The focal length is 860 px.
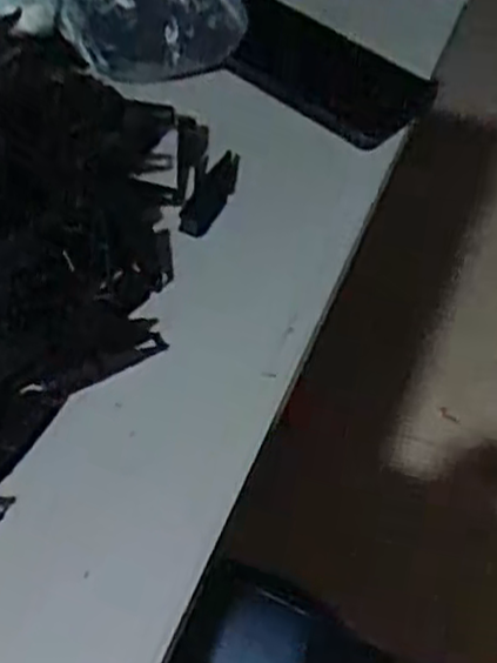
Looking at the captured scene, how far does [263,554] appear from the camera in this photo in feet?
3.712

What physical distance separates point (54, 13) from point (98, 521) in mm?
340

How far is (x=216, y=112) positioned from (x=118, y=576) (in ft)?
1.044

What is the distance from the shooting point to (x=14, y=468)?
1.300ft

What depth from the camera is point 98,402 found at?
432mm

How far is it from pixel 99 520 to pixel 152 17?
340 millimetres

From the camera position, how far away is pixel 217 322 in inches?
18.69

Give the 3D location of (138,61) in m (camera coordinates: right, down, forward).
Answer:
(-0.071, -0.165, 0.585)

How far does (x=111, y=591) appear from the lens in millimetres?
357

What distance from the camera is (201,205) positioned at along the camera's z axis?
524 millimetres

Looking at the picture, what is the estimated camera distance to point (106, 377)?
441 mm

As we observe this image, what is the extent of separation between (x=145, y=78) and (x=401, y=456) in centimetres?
71.7

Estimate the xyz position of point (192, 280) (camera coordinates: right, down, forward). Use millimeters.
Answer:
(-32, -26, 488)

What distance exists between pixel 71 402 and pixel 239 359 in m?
0.092

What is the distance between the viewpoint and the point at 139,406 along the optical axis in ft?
1.417

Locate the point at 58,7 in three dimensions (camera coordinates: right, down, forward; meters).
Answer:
(-0.117, -0.192, 0.569)

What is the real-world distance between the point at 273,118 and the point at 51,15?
14.9 centimetres

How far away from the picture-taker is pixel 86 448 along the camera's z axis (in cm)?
40.9
